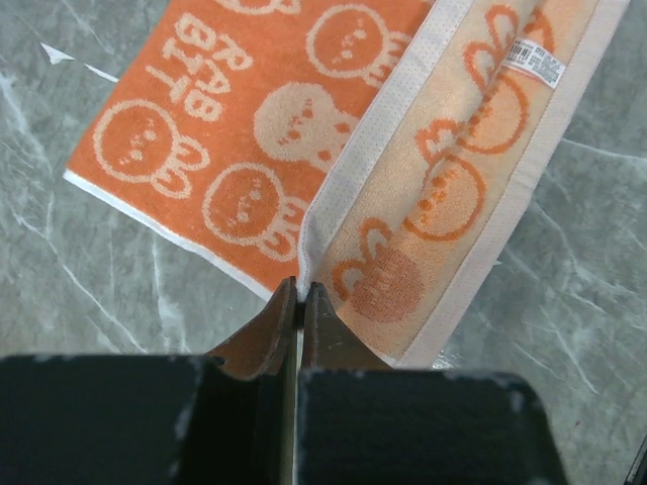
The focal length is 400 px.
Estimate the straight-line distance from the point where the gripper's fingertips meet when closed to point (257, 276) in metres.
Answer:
0.080

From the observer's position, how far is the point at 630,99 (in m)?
0.221

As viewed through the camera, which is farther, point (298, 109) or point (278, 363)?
point (298, 109)

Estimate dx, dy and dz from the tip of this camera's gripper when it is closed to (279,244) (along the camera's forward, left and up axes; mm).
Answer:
(72, 18, 18)

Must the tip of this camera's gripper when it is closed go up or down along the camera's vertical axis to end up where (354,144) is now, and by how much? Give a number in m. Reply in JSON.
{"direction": "up", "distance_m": 0.062}

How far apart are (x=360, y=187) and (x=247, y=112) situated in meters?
0.100

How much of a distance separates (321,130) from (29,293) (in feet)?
0.681

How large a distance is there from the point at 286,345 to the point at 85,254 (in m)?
0.210

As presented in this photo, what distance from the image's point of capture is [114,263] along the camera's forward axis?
0.793 ft

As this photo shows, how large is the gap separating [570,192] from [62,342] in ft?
1.023

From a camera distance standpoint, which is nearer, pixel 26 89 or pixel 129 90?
pixel 129 90

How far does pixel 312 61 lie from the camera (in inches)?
9.02

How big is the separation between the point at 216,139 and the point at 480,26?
148mm

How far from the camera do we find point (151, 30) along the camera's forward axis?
0.256 meters

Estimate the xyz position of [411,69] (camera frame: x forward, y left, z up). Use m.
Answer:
(0.176, -0.040, 0.079)

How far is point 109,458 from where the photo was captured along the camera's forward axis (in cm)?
2.9

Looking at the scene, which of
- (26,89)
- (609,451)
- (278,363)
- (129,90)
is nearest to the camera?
(278,363)

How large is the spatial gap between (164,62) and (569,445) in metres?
0.311

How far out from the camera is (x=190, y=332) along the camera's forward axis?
23.3 cm

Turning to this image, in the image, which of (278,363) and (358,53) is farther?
(358,53)

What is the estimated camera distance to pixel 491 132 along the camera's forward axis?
0.712 feet

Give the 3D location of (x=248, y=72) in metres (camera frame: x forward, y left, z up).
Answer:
(0.232, 0.043, 0.102)

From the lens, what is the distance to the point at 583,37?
22.2cm

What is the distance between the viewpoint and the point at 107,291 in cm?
24.0

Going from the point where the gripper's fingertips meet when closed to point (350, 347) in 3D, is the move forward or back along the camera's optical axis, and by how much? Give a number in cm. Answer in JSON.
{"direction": "back", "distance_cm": 6.3}

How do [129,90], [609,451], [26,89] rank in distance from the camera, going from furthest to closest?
[26,89] → [129,90] → [609,451]

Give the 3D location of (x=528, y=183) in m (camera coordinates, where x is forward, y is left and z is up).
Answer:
(0.216, -0.113, 0.034)
